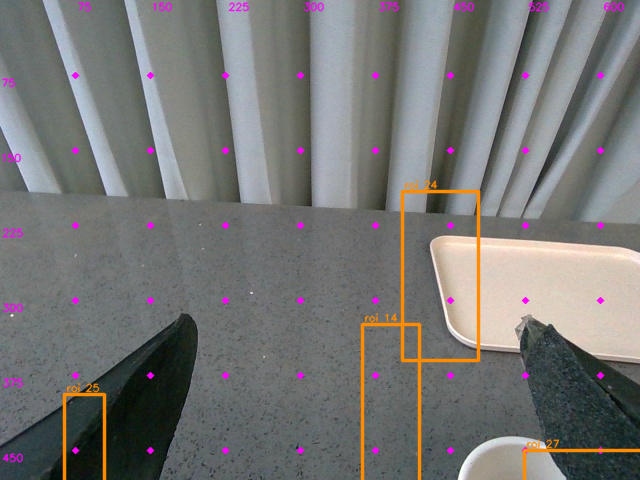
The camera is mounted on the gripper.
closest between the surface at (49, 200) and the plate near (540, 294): The plate near (540, 294).
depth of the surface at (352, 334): 43.4cm.
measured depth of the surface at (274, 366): 39.4cm.
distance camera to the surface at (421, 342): 42.5cm.
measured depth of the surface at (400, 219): 67.4cm.
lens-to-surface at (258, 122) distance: 61.5cm.
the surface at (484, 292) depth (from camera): 50.0cm.
